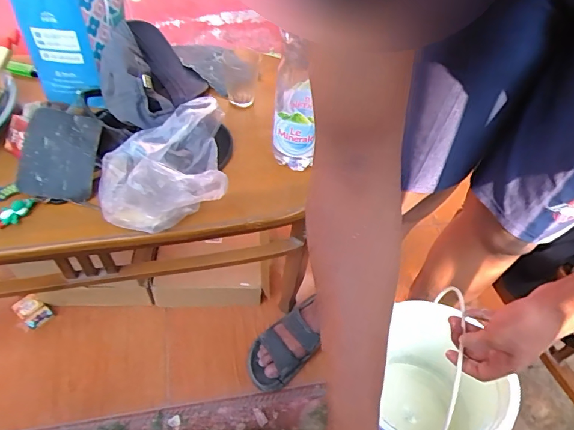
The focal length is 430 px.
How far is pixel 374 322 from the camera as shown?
376 mm

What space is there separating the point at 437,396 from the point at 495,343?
370mm

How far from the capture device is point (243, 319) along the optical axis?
40.38 inches

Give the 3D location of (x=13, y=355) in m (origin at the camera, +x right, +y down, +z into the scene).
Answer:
(-0.567, 0.291, 0.885)

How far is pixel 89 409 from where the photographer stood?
2.854 ft

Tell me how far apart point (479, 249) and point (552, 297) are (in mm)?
284

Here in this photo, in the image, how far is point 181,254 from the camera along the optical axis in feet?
2.724

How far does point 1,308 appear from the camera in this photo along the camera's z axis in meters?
0.906

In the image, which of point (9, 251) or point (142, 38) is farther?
point (142, 38)

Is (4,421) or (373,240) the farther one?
(4,421)

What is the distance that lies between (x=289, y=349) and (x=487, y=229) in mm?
485

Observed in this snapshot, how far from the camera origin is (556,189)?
0.529 metres

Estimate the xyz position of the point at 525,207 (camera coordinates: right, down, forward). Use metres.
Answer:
(0.316, -0.010, 0.564)

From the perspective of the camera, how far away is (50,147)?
0.604m

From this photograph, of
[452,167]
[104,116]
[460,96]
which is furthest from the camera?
[104,116]

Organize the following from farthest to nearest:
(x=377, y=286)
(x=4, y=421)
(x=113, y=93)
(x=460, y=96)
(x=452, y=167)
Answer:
(x=4, y=421), (x=113, y=93), (x=452, y=167), (x=460, y=96), (x=377, y=286)

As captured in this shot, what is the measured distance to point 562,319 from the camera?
0.406m

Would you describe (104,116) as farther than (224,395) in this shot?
No

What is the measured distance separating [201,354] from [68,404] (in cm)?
28.0

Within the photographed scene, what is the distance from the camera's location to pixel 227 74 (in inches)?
30.25

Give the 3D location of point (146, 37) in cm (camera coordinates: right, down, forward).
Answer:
(-25.2, -31.9, 76.5)

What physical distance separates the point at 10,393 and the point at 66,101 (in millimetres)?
597

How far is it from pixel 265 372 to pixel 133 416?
283 millimetres
